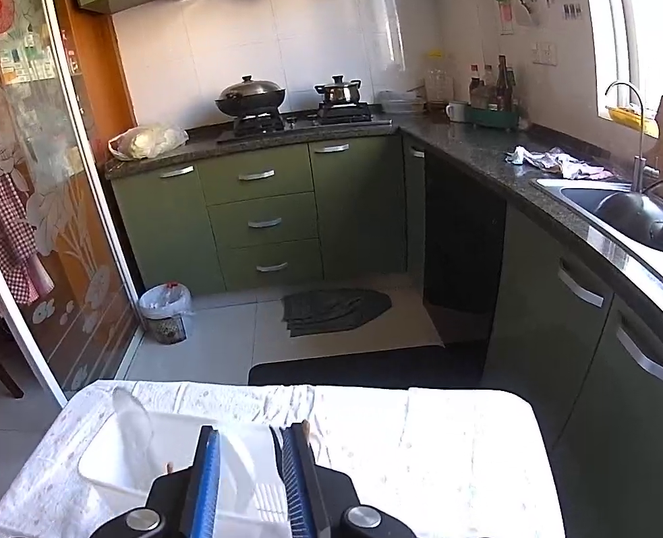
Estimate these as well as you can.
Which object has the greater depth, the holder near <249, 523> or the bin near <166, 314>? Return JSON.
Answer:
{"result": "bin"}
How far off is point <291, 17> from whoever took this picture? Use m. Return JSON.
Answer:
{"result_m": 1.898}
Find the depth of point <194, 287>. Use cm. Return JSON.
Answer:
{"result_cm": 193.9}
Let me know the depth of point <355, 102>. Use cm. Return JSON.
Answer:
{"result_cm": 188.0}
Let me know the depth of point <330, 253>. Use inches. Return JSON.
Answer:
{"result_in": 76.5}
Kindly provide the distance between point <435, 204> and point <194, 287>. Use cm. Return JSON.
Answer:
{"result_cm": 118.8}
